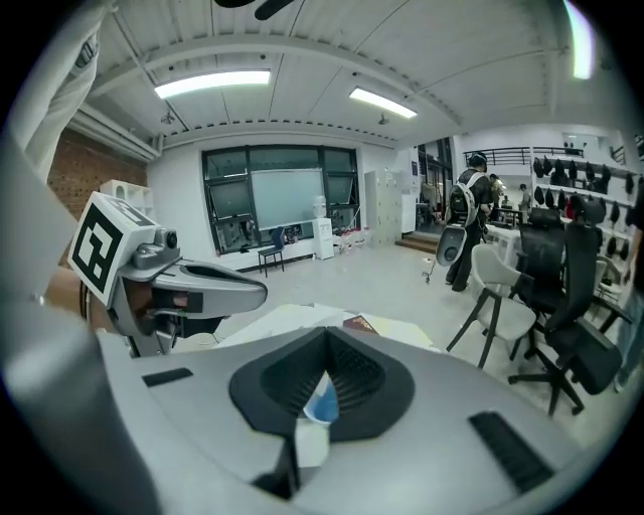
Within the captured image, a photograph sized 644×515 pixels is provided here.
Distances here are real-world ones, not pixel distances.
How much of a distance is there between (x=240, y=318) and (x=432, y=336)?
197.2cm

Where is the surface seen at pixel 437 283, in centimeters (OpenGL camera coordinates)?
(152.4, -41.0, -181.4)

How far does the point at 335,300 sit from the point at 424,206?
435.6 cm

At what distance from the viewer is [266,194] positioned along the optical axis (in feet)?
9.782

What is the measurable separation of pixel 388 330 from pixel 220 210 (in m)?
3.521

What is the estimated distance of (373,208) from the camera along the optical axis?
339.6cm

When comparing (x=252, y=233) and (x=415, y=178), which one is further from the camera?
(x=415, y=178)

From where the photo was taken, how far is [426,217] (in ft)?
14.367

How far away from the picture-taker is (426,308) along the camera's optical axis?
4.650 ft

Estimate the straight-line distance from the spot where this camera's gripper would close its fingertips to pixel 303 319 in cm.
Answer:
38.9

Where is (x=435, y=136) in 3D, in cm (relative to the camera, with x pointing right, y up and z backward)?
(247.2, 269.3, -250.0)

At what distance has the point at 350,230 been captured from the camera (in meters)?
3.565

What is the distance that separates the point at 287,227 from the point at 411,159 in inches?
168.36

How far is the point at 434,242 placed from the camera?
3.067 meters

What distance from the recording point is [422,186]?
14.278 feet

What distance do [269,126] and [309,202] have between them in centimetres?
182.8

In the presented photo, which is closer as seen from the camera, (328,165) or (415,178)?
(328,165)

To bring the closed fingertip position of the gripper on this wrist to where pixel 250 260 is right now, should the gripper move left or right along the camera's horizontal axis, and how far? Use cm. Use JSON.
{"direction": "left", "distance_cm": 151.0}

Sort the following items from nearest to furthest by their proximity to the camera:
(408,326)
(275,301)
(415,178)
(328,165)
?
(408,326)
(275,301)
(328,165)
(415,178)

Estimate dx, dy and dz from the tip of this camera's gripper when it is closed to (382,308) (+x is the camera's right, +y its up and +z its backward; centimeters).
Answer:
(61.8, -54.9, -145.1)

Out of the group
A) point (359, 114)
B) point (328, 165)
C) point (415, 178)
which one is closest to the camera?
point (359, 114)

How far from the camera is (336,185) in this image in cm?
361.8

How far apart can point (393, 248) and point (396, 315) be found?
89.22 inches

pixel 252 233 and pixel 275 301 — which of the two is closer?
pixel 275 301

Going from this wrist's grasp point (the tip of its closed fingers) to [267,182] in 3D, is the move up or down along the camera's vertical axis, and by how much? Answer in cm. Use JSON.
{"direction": "up", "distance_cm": 156.8}

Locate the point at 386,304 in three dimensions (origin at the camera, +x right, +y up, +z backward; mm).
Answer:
(676, -575, -1605)

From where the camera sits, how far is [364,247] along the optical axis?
143.48 inches
